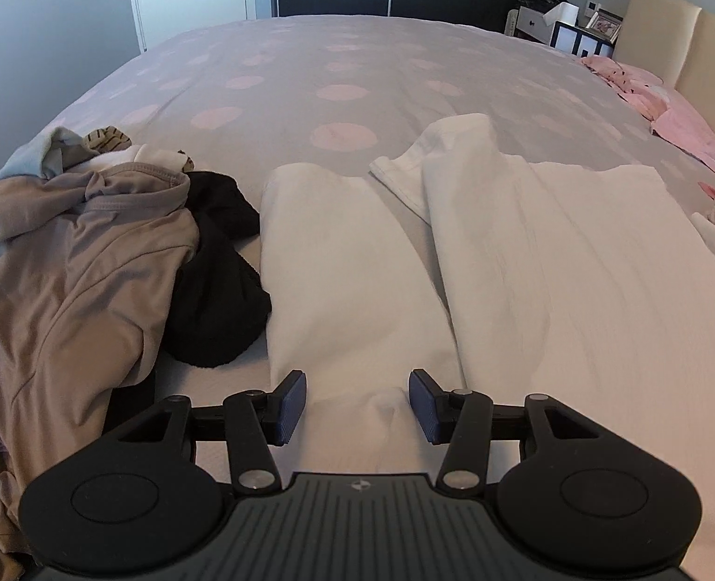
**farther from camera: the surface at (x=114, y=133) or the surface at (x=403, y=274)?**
surface at (x=114, y=133)

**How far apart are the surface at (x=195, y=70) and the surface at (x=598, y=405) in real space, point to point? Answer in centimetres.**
80.8

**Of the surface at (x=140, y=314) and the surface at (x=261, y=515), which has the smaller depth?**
surface at (x=261, y=515)

